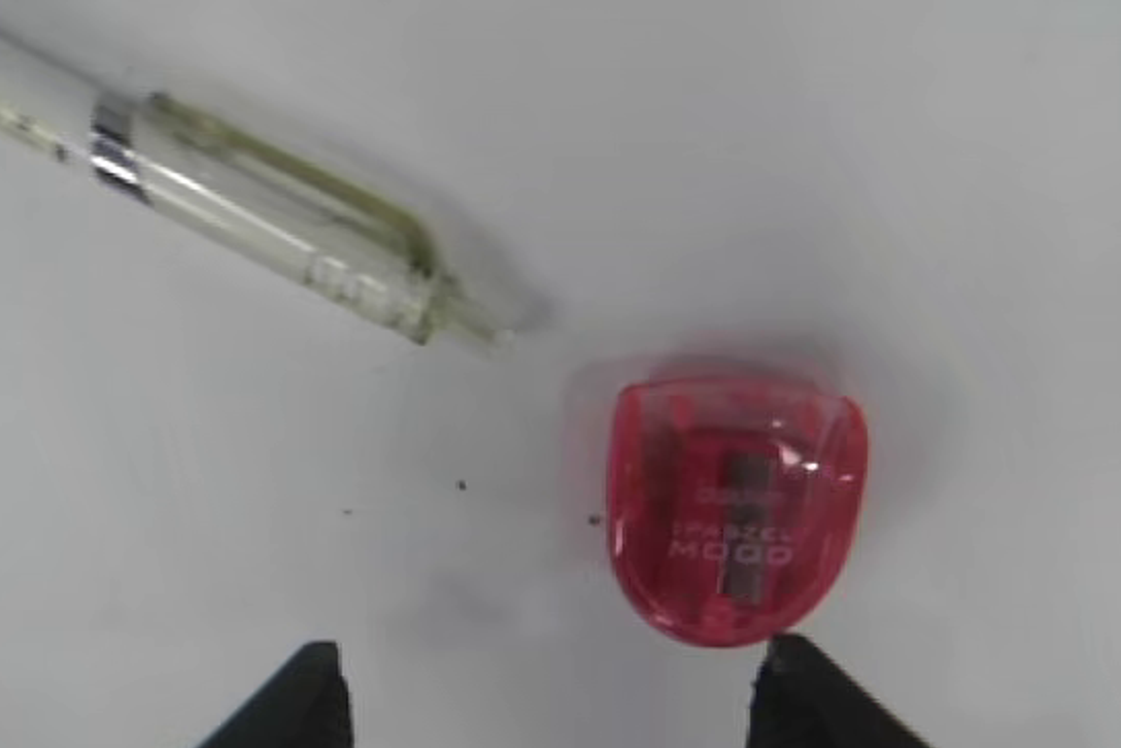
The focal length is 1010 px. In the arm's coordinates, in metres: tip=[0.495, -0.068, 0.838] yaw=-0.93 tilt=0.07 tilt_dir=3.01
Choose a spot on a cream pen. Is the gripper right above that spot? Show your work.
Cream pen: pixel (306, 221)
Where the gripper would land: (554, 472)
Gap right in the image ≈ -0.035 m
Gap up in the image ≈ 0.041 m
Image right, in the arm's axes = (cos(yaw), sin(yaw)) = (cos(-0.93), sin(-0.93)) = (0.598, -0.802)
Image up, in the arm's axes = (-sin(yaw), cos(yaw)) = (0.802, 0.598)
Move = gap right * image right + gap up * image up = -0.035 * (0.598, -0.802) + 0.041 * (0.802, 0.598) = (0.012, 0.053) m
Target = tip + move = (0.495, -0.068) + (0.012, 0.053) = (0.507, -0.015) m
Distance to move = sqrt(0.012^2 + 0.053^2) = 0.054 m
Lined up (within 0.02 m)? 0.054 >= 0.02, so no
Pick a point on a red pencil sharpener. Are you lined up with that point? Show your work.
Red pencil sharpener: pixel (736, 472)
Where the gripper would land: (554, 472)
Gap right in the image ≈ 0.027 m
Gap up in the image ≈ 0.010 m
Image right, in the arm's axes = (cos(yaw), sin(yaw)) = (cos(-0.93), sin(-0.93)) = (0.598, -0.802)
Image up, in the arm's axes = (-sin(yaw), cos(yaw)) = (0.802, 0.598)
Move = gap right * image right + gap up * image up = 0.027 * (0.598, -0.802) + 0.010 * (0.802, 0.598) = (0.024, -0.016) m
Target = tip + move = (0.495, -0.068) + (0.024, -0.016) = (0.519, -0.084) m
Distance to move = sqrt(0.024^2 + (-0.016)^2) = 0.029 m
Lined up (within 0.02 m)? 0.029 >= 0.02, so no
